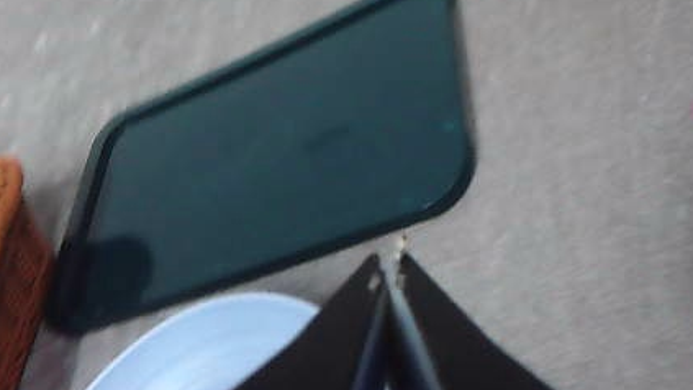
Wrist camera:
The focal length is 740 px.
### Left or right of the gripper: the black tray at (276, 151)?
Left

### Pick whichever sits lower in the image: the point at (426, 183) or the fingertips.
The fingertips

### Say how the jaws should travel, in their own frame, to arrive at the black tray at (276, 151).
Left by 6.1 cm, then down by 8.2 cm, then forward by 26.1 cm

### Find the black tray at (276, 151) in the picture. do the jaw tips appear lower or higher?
Lower

